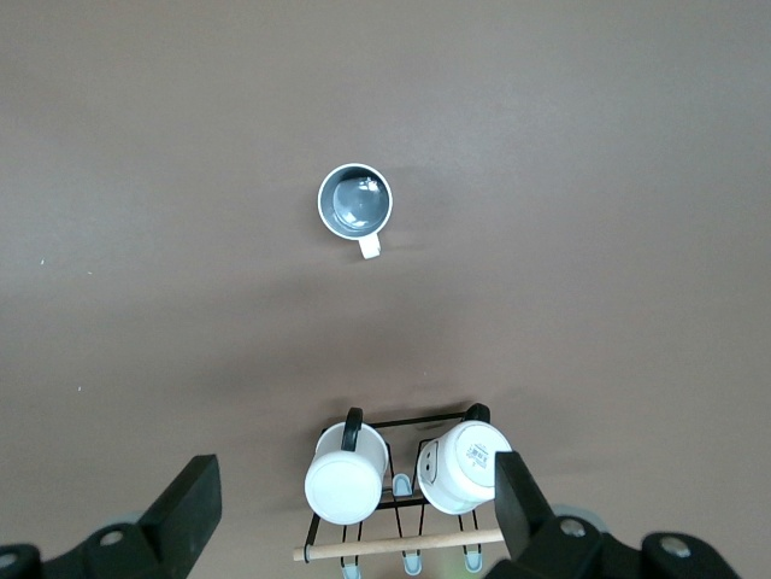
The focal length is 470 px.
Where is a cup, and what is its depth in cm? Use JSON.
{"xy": [354, 193], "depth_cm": 60.0}
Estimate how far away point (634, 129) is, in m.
0.581
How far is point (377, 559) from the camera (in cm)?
71.3
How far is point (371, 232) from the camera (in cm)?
57.0
